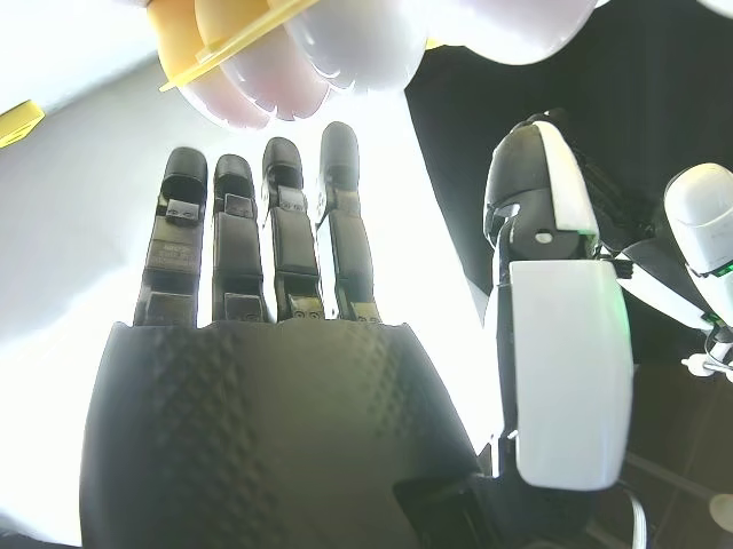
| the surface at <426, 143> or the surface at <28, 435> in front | The surface at <28, 435>. |
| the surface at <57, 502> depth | 33.2cm. |
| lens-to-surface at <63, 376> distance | 30.8cm. |
